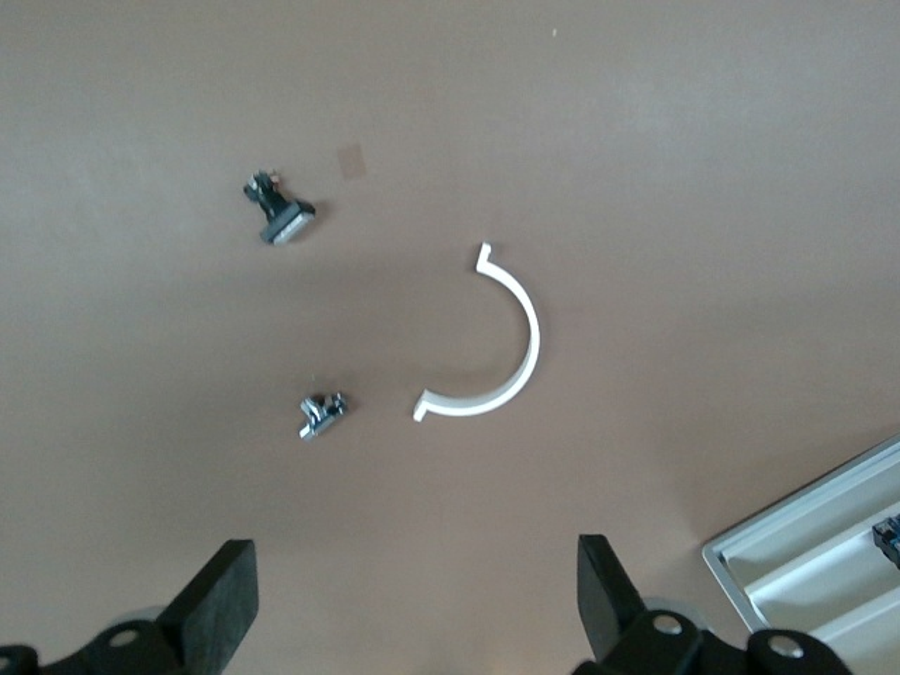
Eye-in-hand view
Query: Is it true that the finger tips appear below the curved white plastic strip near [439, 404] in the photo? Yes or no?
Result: Yes.
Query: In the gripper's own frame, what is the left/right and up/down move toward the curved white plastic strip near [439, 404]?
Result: Left: 0.6 cm; down: 3.6 cm.
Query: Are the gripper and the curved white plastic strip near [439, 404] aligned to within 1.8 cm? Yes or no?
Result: No.
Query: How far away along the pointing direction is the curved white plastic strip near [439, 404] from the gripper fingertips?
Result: 40.0 cm.
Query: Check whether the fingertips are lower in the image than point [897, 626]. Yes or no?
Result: No.
